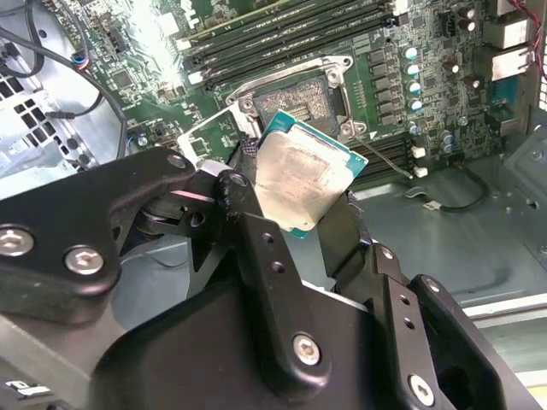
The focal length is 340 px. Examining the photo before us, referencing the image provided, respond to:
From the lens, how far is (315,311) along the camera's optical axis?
0.082 meters

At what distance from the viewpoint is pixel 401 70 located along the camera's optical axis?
25.7 cm

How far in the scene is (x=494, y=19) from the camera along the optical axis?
225 mm

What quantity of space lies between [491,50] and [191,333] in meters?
0.268

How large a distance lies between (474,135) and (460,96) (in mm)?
40

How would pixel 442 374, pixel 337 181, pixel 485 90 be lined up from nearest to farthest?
pixel 442 374 < pixel 337 181 < pixel 485 90

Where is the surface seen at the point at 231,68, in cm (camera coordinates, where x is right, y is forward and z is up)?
(-3.1, 25.6, 10.2)

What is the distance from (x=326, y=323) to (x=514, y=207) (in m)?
0.230

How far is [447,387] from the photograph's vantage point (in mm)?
90

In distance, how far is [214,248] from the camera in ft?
0.329

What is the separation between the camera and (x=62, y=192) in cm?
7.2

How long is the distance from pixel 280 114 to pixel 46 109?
0.254 metres

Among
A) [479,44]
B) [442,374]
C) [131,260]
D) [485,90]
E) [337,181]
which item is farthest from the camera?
[131,260]

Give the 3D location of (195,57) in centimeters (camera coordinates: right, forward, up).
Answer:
(-5.5, 24.2, 10.4)

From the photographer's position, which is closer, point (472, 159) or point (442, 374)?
point (442, 374)

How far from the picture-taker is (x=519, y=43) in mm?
219

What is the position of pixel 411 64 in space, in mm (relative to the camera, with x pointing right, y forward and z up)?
(104, 251, 104)

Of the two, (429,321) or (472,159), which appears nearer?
(429,321)

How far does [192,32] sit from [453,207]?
24.0 centimetres

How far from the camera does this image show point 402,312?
87mm

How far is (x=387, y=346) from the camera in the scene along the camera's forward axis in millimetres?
75

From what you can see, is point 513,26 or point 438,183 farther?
point 438,183

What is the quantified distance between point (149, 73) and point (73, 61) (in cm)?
5.1
